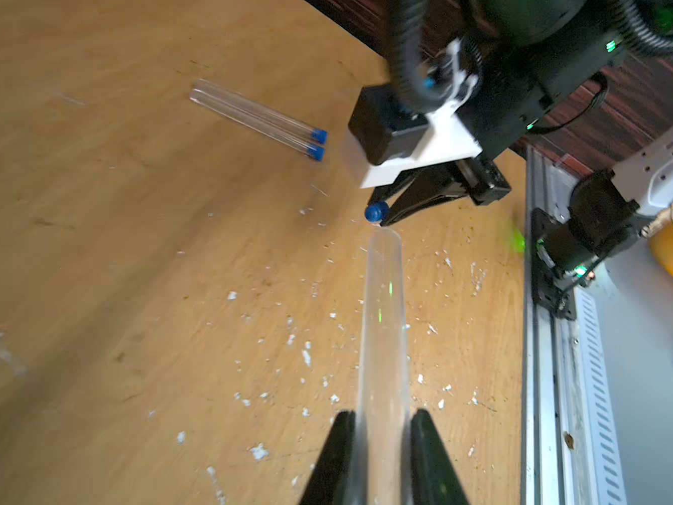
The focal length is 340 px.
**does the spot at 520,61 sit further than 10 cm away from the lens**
Yep.

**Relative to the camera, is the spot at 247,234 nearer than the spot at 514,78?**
Nope.

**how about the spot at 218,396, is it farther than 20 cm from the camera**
Yep.

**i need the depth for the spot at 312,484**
6.5 cm.

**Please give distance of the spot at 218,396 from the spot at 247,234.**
14.0 cm.

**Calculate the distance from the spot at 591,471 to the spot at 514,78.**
38.8 cm.

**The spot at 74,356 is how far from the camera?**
25.3 cm.

